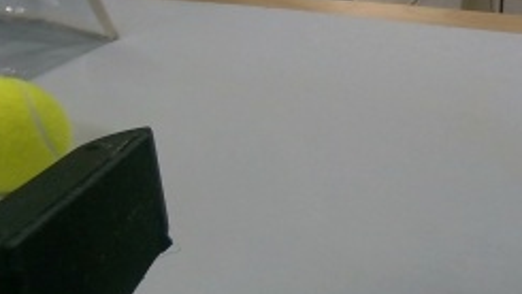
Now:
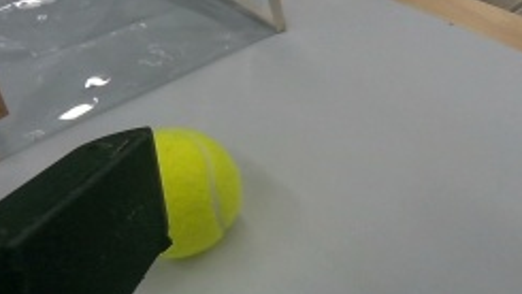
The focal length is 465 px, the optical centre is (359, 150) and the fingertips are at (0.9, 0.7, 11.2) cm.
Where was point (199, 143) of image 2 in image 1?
[16, 84]
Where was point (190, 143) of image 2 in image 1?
[4, 81]
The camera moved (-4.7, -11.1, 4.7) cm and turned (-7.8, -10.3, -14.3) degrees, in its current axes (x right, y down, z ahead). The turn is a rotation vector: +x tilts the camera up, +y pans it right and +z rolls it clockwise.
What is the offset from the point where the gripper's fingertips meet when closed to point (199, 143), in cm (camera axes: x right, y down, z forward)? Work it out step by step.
Match in image 1: (16, 84)
Lens distortion: small
Corrected for the turn = (16, 84) rotated by (7.8, 10.3, 14.3) degrees = (152, -40)
Disparity in y = -40 - 143 = -183 px
Pixels from centre = -40 - 150 = -190 px
Depth = (focal length · move down - pixels from centre · move ahead) / disparity = (465 · (-11.1) - (-190) · 4.7) / (-183) = (-5161.5 - (-893)) / (-183) = -4268.5 / (-183) = 23.3 cm
Right of the camera = (x - centre x) · depth / focal length = (199 - 359) · 23.3 / 465 = -8.0 cm
Down from the camera = (y - centre y) · depth / focal length = (143 - 150) · 23.3 / 465 = -0.4 cm
Offset = (right, down, depth) - fingertips = (-8.0, -0.4, 23.3) - (0.9, 0.7, 11.2) = (-8.9, -1.1, 12.1) cm
Is that point where the fingertips would close? no
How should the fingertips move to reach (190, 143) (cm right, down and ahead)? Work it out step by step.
Match in image 1: (4, 81)
Lens distortion: small
Corrected for the turn = (4, 81) rotated by (7.8, 10.3, 14.3) degrees = (142, -45)
Disparity in y = -45 - 143 = -188 px
Pixels from centre = -45 - 150 = -195 px
Depth = (focal length · move down - pixels from centre · move ahead) / disparity = (465 · (-11.1) - (-195) · 4.7) / (-188) = (-5161.5 - (-916.5)) / (-188) = -4245 / (-188) = 22.6 cm
Right of the camera = (x - centre x) · depth / focal length = (190 - 359) · 22.6 / 465 = -8.2 cm
Down from the camera = (y - centre y) · depth / focal length = (143 - 150) · 22.6 / 465 = -0.3 cm
Offset = (right, down, depth) - fingertips = (-8.2, -0.3, 22.6) - (0.9, 0.7, 11.2) = (-9.1, -1.0, 11.4) cm
Is that point where the fingertips would close? no
